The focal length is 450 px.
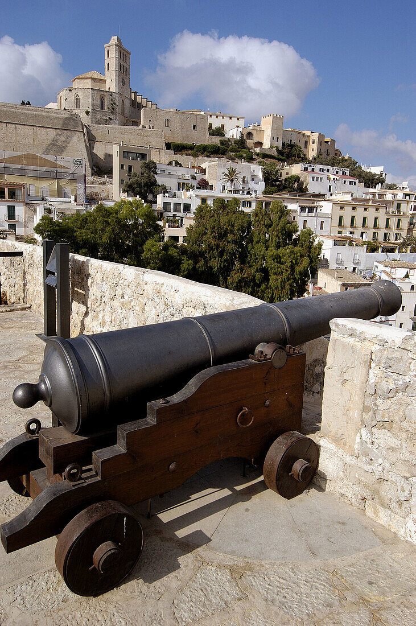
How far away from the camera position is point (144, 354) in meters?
2.09

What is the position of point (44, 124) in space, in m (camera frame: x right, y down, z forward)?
(-19.56, -22.52, 54.16)

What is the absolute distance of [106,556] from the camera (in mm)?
1752

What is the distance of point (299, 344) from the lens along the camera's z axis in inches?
110

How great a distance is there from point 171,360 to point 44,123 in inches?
2360

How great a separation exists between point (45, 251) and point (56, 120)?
183 ft

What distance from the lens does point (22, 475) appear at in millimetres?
2297

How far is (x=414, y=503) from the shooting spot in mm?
2201

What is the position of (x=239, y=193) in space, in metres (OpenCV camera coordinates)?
(3.21, -12.23, 46.41)

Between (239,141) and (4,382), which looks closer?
(4,382)

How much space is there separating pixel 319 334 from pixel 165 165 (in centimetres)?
5161

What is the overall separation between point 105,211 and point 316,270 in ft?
34.3

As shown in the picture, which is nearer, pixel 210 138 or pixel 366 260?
pixel 366 260

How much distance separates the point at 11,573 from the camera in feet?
6.35

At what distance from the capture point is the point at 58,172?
146 ft

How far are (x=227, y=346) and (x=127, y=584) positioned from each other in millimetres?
1163

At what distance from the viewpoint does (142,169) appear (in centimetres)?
4616

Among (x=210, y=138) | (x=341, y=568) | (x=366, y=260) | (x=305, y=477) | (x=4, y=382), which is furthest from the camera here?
(x=210, y=138)

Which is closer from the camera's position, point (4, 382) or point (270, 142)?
point (4, 382)

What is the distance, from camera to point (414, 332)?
7.13ft

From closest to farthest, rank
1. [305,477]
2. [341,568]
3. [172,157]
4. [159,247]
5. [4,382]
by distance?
[341,568] → [305,477] → [4,382] → [159,247] → [172,157]

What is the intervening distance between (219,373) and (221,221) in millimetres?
17669

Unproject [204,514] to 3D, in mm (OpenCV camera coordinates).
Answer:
(-18, 1051, 2357)
